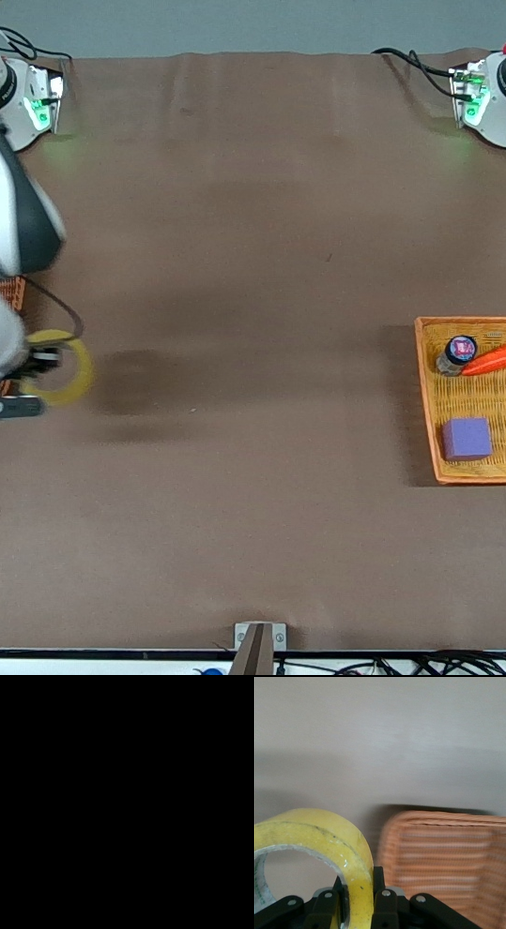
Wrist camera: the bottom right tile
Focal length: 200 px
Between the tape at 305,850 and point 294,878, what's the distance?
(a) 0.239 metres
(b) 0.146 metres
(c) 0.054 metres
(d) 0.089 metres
a
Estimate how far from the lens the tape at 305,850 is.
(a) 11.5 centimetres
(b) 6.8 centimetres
a
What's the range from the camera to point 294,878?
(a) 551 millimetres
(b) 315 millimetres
b
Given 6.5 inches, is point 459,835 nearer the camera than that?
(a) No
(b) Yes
a
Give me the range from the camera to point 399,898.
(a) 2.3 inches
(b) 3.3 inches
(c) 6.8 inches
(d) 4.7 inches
d
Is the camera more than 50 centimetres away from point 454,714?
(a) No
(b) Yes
a
